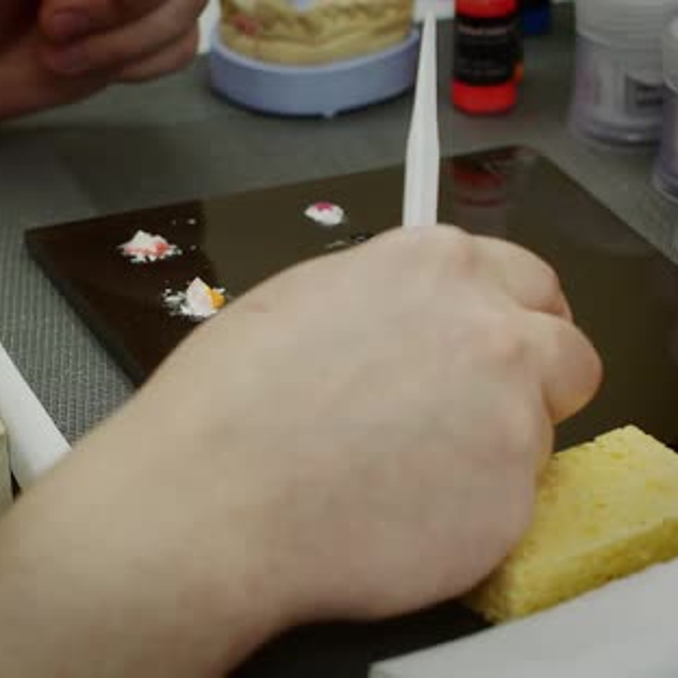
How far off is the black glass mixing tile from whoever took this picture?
Around 69 cm.
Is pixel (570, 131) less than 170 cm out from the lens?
Yes.
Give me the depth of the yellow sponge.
Around 50 cm.
